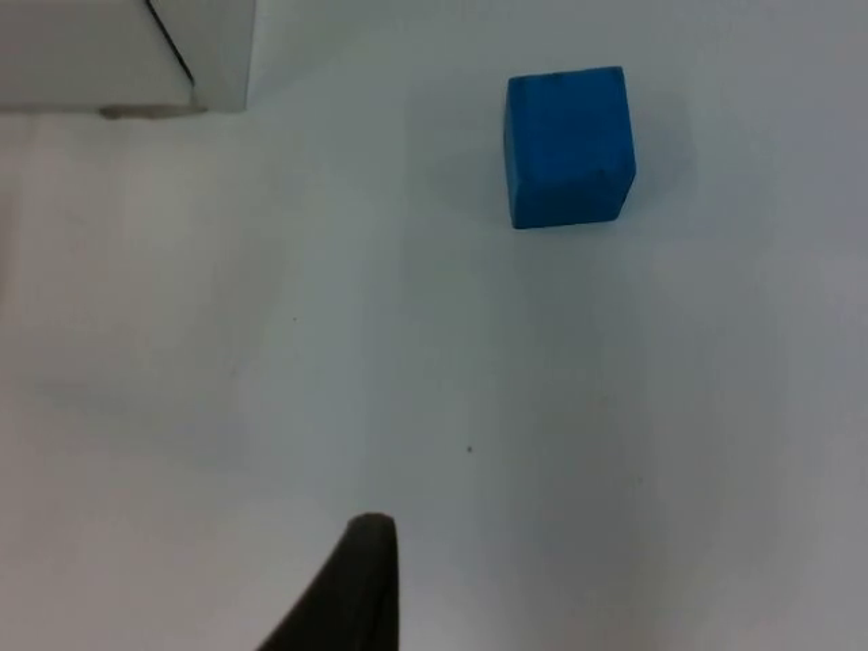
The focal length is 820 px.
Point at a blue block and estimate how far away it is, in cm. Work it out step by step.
Pixel: (568, 147)
Edges: (560, 73), (576, 224)
Size in pixels = √((576 − 560)² + (224 − 73)²) = 152 px
True size ≈ 6.7 cm
Distance = focal length × true size ÷ size in pixels = 820 × 6.7 ÷ 152 = 36.1 cm
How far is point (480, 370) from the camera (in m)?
0.370
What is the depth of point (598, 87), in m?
0.351
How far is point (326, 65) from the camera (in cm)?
41.9
